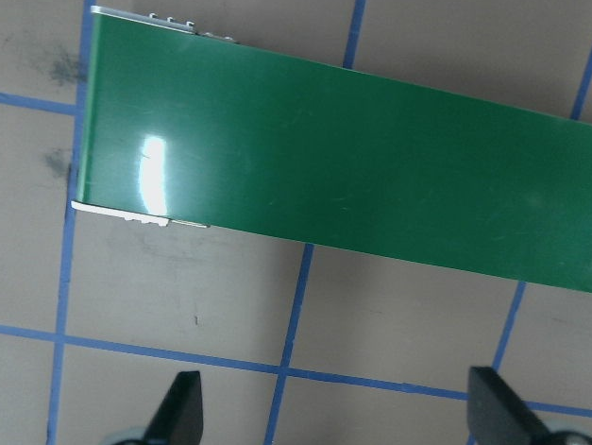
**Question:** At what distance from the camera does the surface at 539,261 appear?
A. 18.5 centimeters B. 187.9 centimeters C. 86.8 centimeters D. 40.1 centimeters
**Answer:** D

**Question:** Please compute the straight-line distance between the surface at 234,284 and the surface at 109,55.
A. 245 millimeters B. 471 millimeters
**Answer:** A

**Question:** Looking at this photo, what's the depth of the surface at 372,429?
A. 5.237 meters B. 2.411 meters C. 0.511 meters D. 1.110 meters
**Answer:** C

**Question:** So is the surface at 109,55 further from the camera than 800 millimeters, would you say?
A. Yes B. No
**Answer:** B

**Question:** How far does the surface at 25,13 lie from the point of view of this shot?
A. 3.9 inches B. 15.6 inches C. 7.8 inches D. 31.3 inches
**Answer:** B

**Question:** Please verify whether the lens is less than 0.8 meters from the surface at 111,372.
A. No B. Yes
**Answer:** B

